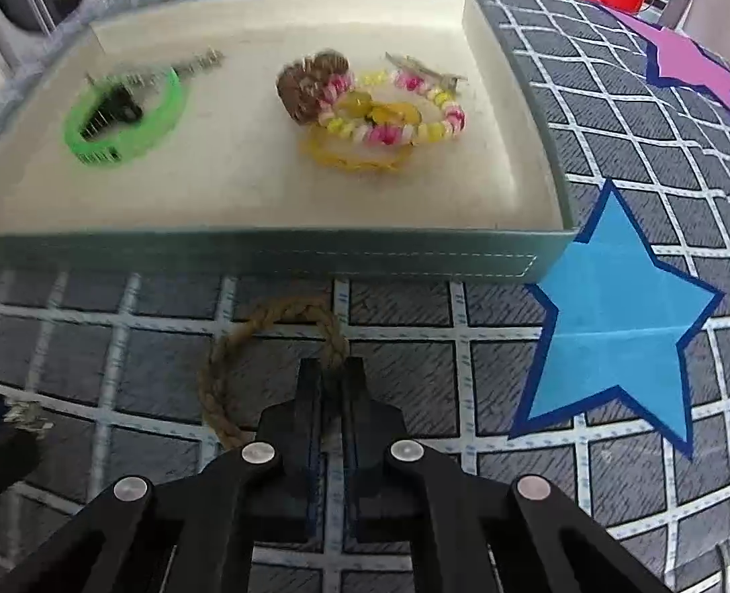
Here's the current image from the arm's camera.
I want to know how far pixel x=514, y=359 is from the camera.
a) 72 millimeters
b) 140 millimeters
b) 140 millimeters
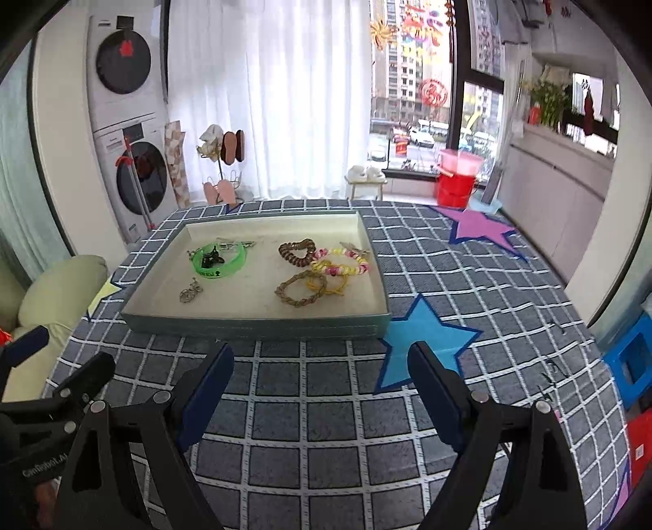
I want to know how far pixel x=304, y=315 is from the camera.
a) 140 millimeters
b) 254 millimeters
b) 254 millimeters
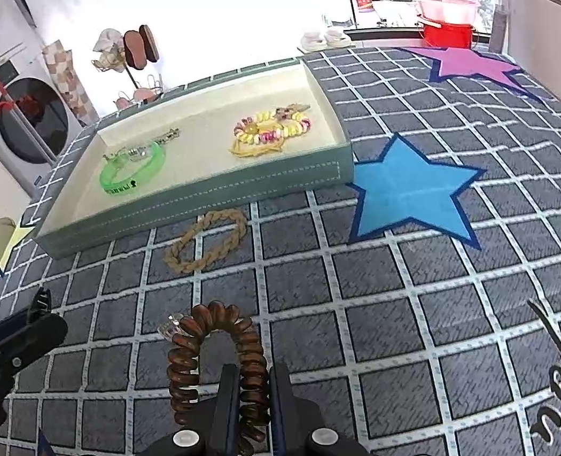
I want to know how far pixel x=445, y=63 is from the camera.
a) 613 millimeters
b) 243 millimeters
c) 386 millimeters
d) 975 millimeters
c) 386 millimeters
